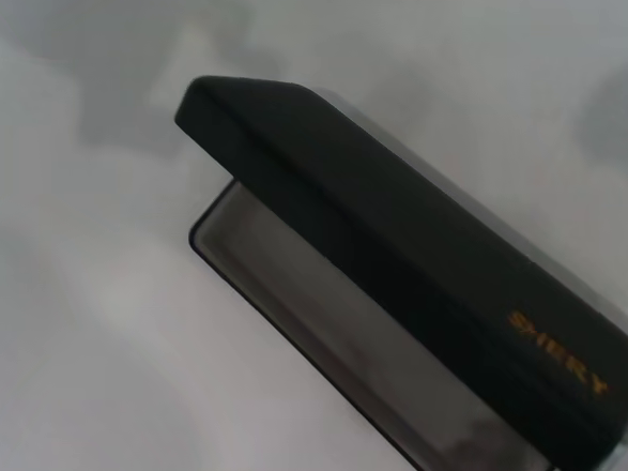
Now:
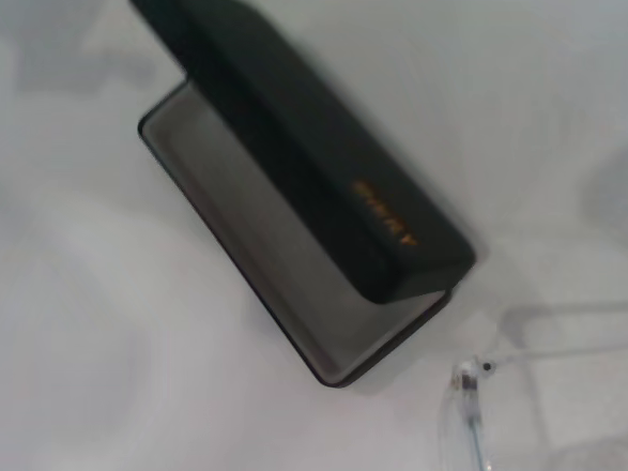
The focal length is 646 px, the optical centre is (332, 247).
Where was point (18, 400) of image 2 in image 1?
out of view
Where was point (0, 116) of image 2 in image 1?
[19, 147]
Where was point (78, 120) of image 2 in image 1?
[110, 156]
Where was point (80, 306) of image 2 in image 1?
[125, 378]
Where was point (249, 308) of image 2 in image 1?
[320, 391]
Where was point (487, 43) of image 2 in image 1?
[604, 79]
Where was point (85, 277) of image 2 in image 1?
[128, 344]
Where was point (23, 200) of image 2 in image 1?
[52, 250]
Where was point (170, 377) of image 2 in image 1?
[232, 466]
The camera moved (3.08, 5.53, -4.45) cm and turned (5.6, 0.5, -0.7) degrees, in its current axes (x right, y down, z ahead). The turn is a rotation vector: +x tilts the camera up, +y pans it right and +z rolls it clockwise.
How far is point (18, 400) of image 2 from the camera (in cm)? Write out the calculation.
Same point in image 1: out of view, so can't triangulate
Depth by eye: about 32.2 cm
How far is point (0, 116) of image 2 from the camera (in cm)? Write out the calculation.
Same point in image 1: (19, 147)
Lens distortion: small
Without the rotation = (19, 147) rotated by (-5.6, -0.5, 0.7) degrees = (16, 207)
Shift in y = 207 - 116 = 91 px
Pixels from centre = 207 - 247 = -40 px
Depth = (focal length * move down - pixels from centre * move ahead) / shift = (646 * 5.53 - (-40) * (-4.45)) / 91 = (3572.38 - 178) / 91 = 3394.38 / 91 = 37.3 cm
